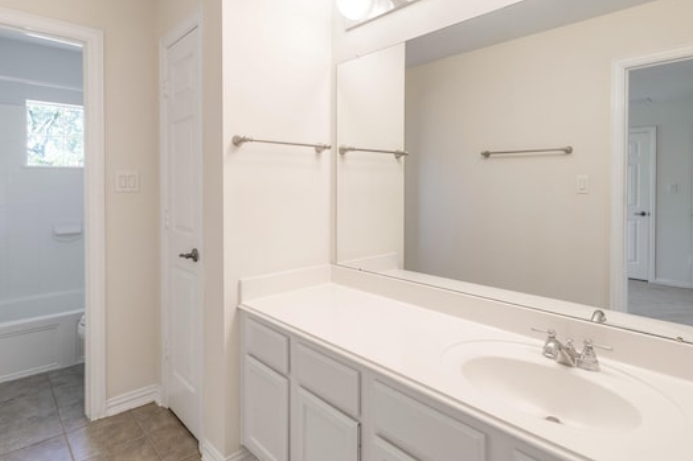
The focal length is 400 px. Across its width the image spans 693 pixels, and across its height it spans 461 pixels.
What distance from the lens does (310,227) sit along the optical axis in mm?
1998

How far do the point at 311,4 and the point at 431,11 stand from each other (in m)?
0.64

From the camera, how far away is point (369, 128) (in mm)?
1967

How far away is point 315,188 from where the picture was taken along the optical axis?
6.59 ft

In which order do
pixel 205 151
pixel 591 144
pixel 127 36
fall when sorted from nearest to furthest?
pixel 591 144 → pixel 205 151 → pixel 127 36

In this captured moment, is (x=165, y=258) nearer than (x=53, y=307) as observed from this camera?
Yes

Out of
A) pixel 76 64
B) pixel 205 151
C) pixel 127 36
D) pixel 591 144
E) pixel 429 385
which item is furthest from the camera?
pixel 76 64

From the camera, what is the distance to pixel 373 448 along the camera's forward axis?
1193mm

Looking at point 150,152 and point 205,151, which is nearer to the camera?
point 205,151

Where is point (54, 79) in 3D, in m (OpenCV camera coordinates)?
(-2.44, -1.26, 3.22)

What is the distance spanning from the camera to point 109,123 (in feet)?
6.92

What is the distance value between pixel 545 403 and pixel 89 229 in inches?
86.8

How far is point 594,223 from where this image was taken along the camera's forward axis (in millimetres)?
1344

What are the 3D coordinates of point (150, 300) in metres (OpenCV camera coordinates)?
(-1.16, 0.41, 2.34)

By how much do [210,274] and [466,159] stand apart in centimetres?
121

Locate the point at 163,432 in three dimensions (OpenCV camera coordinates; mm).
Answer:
(-949, 1042, 2088)

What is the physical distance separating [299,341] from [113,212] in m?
1.43

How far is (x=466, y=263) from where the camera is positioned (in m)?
1.64

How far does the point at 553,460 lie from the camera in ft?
2.68

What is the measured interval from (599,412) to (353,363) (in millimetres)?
655

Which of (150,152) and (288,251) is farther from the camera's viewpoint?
(150,152)

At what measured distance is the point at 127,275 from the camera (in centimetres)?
225

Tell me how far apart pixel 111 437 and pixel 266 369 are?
1082 millimetres
